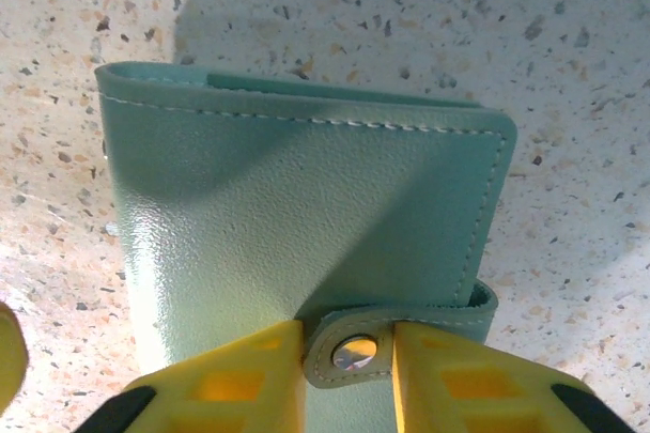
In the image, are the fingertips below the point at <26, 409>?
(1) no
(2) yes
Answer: (1) no
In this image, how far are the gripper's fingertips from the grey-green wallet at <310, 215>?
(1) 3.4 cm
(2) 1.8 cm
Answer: (1) 3.4 cm
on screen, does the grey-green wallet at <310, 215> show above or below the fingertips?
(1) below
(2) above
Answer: (2) above
